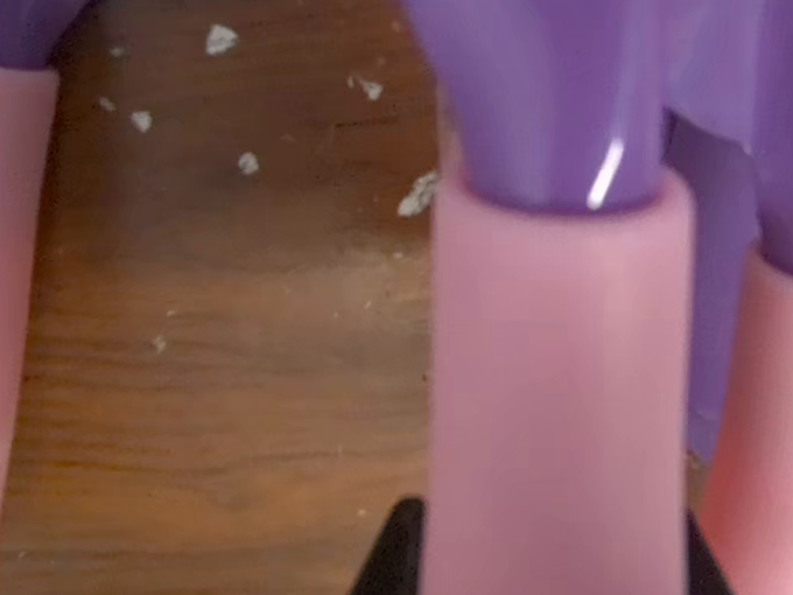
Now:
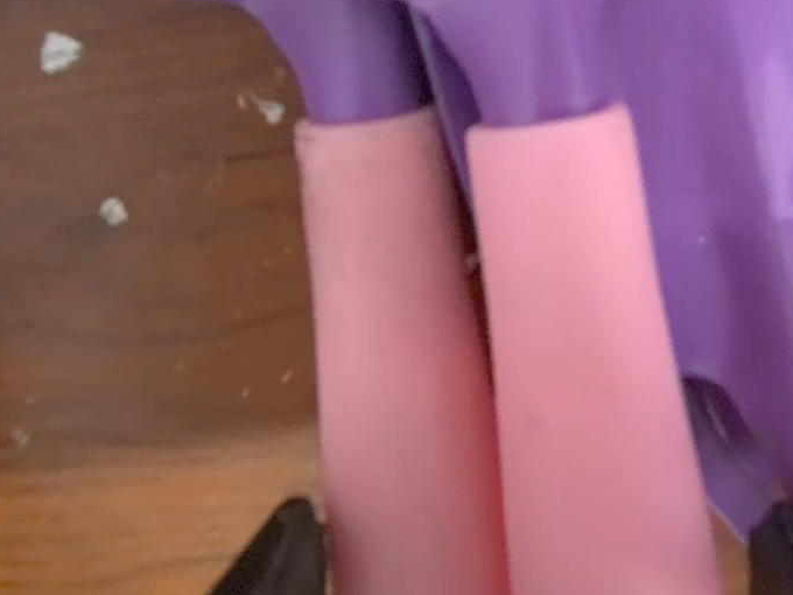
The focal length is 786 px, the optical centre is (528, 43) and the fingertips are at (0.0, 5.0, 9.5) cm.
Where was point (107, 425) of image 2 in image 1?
[227, 337]
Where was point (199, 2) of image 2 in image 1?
[323, 8]
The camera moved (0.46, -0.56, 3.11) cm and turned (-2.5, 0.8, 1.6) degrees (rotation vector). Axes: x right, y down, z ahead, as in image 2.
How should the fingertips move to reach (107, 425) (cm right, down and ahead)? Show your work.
Match in image 1: (227, 337)
Lens distortion: small
With the camera's turn undone = (227, 337) rotated by (2.5, -0.8, -1.6) degrees = (227, 308)
Shift in x = 227 - 107 = 120 px
Pixels from centre = 227 - 528 = -301 px
Depth = (focal length * move right - pixels from centre * move ahead) / shift = (786 * 0.46 - (-301) * 3.11) / 120 = (361.56 - (-936.11)) / 120 = 1297.67 / 120 = 10.8 cm
Right of the camera ≈ -5.8 cm
Down from the camera ≈ 4.9 cm
From the fingertips = (right, down, depth) - fingertips = (-5.8, 4.9, 10.8) - (0.0, 5.0, 9.5) = (-5.8, -0.1, 1.3) cm
Between the fingers? no
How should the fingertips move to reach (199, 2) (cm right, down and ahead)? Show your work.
Match in image 1: (323, 8)
Lens distortion: small
With the camera's turn undone = (323, 8) rotated by (2.5, -0.8, -1.6) degrees = (309, -21)
Shift in x = 309 - 199 = 110 px
Pixels from centre = 309 - 528 = -219 px
Depth = (focal length * move right - pixels from centre * move ahead) / shift = (786 * 0.46 - (-219) * 3.11) / 110 = (361.56 - (-681.09)) / 110 = 1042.65 / 110 = 9.5 cm
Right of the camera = (x - centre x) * depth / focal length = (199 - 528) * 9.5 / 786 = -4.0 cm
Down from the camera = (y - centre y) * depth / focal length = (2 - 43) * 9.5 / 786 = -0.5 cm
From the fingertips = (right, down, depth) - fingertips = (-4.0, -0.5, 9.5) - (0.0, 5.0, 9.5) = (-4.0, -5.5, 0.0) cm
Between the fingers? no
